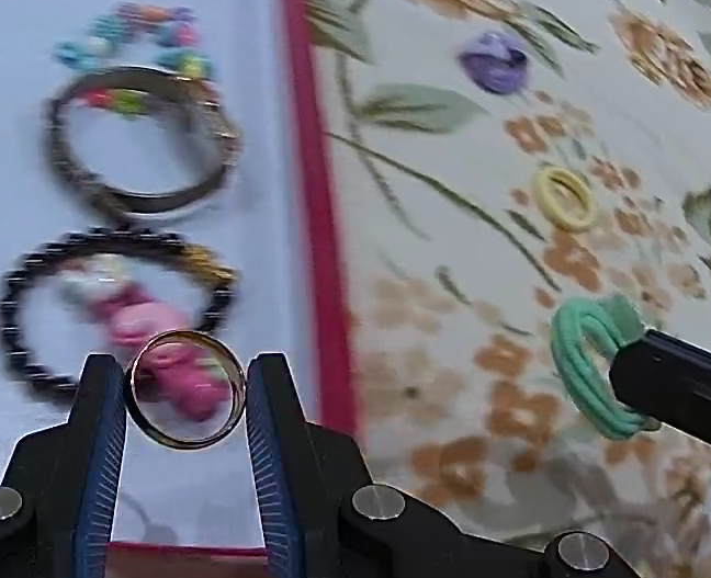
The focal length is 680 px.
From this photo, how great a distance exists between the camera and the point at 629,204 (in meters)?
0.361

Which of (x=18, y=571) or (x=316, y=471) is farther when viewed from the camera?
(x=316, y=471)

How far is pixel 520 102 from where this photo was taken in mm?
361

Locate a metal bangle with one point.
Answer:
(143,156)

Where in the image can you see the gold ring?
(187, 387)

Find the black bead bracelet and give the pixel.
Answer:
(115,319)

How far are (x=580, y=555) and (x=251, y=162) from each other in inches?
7.84

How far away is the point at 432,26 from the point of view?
0.356 m

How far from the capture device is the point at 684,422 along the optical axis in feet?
0.556

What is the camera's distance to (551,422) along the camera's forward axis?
238 millimetres

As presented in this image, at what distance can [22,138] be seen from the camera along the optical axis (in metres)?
0.199

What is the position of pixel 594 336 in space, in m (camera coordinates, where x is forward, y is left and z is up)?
(0.181, -0.067, -0.014)

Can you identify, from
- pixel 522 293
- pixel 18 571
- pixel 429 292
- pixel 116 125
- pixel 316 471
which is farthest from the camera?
pixel 522 293

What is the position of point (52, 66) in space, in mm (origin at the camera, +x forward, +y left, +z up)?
(219, 109, 81)

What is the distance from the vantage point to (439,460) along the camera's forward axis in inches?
8.35

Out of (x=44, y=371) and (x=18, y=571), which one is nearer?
(x=18, y=571)

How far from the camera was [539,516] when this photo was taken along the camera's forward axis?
21.3cm

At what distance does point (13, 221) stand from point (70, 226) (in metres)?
0.018

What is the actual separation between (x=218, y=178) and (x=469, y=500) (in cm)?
13.4

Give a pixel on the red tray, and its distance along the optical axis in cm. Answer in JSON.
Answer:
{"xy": [312, 156], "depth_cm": 23.7}

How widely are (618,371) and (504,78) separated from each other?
219mm
